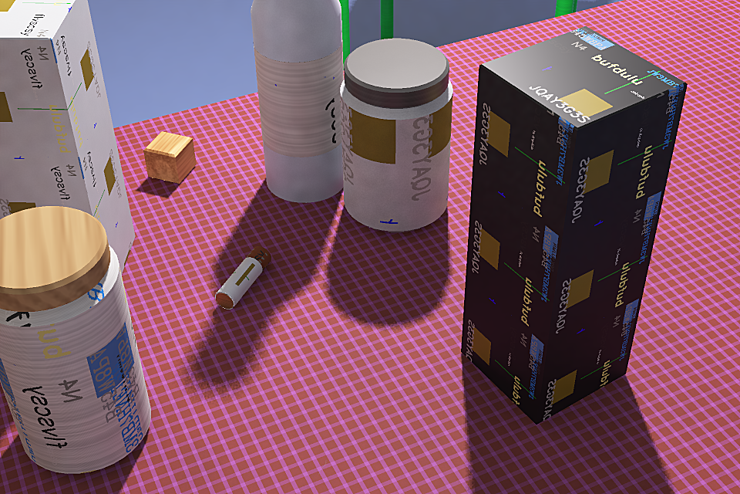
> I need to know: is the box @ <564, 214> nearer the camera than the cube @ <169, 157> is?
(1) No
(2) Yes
2
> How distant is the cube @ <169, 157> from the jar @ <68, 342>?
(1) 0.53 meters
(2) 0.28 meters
2
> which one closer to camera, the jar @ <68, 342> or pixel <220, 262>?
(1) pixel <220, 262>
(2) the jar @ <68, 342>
2
